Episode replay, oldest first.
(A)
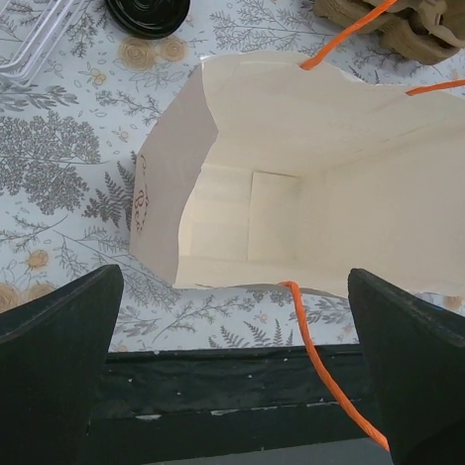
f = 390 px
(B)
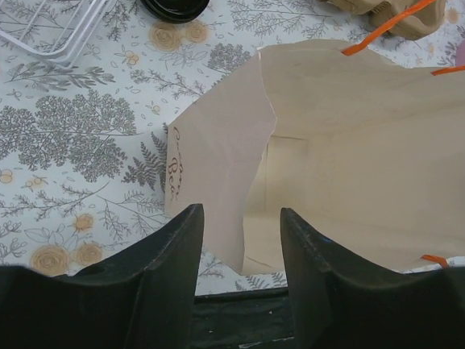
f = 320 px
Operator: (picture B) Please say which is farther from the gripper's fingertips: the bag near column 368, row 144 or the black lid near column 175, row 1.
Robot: The black lid
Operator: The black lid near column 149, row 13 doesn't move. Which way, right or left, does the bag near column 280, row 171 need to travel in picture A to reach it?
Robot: Left
